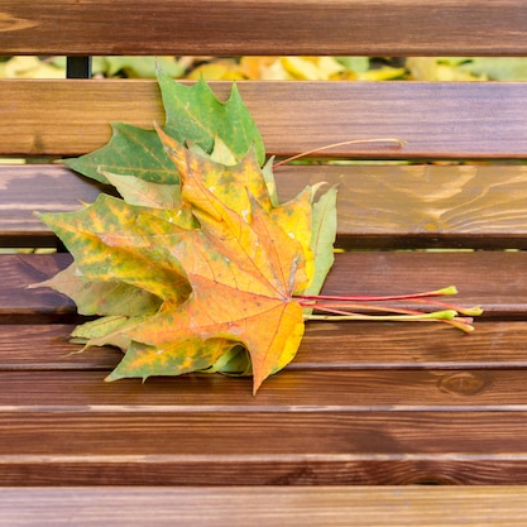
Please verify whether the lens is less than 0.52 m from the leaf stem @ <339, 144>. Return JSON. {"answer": false}
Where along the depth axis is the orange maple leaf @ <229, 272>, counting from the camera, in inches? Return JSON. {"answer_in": 27}
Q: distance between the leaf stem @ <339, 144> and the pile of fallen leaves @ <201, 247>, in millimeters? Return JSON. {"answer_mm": 177}
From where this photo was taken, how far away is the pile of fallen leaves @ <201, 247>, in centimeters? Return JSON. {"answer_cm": 68}
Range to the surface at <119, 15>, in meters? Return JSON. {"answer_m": 0.83}
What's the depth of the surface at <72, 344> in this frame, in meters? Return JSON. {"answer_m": 0.76}
